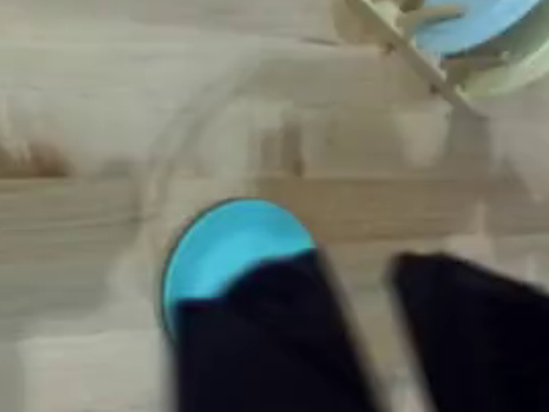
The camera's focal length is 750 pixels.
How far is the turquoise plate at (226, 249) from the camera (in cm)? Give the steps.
True size ≈ 9.9 cm
Edges: (161, 290), (288, 211)
Size in pixels = √((288 - 161)² + (290 - 211)²) = 150 px
Distance from the camera = focal length · true size / size in pixels = 750 · 9.9 / 150 = 49.5 cm
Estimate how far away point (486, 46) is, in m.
0.48
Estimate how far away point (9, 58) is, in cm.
40.6
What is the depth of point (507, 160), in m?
0.59
